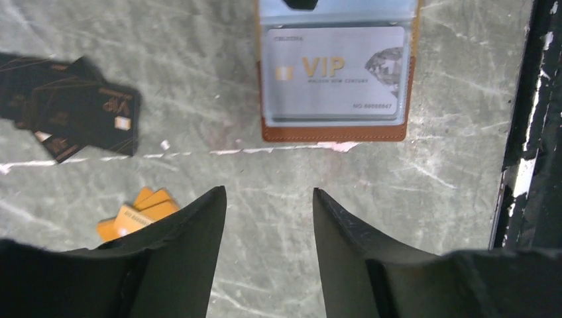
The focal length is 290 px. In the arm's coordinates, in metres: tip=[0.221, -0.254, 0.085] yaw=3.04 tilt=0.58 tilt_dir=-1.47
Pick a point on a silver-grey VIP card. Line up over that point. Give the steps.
Silver-grey VIP card: pixel (334, 72)
Going straight down, the gripper lands at: (285, 152)
Error right in the image ~ 0.033 m
Error up in the image ~ 0.060 m
Image right, in the arm's axes = (cos(yaw), sin(yaw)) = (cos(3.04), sin(3.04)) = (-0.995, 0.101)
Image up, in the arm's axes = (-sin(yaw), cos(yaw)) = (-0.101, -0.995)
Move = error right * image right + error up * image up = 0.033 * (-0.995, 0.101) + 0.060 * (-0.101, -0.995) = (-0.039, -0.056) m
Goal = tip + move = (0.221, -0.254) + (-0.039, -0.056) = (0.182, -0.310) m
Distance to move = sqrt((-0.039)**2 + (-0.056)**2) = 0.068 m
Lined up before the move (within 0.02 m)? 0.068 >= 0.02, so no
